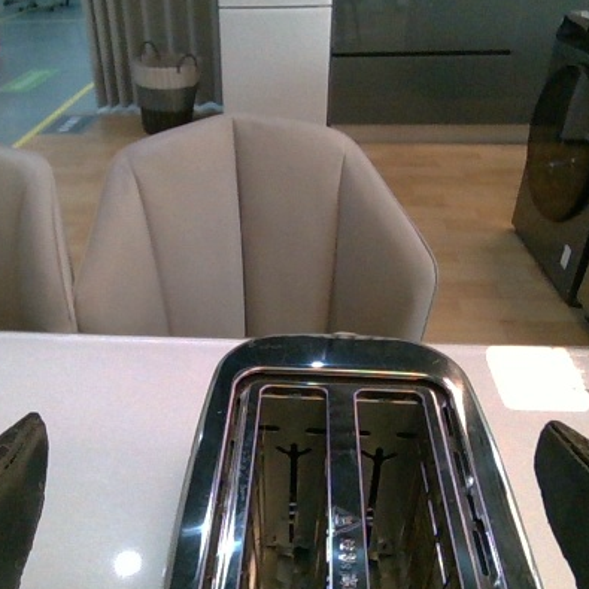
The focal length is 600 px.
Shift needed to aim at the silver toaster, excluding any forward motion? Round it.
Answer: 0.04 metres to the right / 0.14 metres down
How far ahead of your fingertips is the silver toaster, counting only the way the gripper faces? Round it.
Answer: 0.11 metres
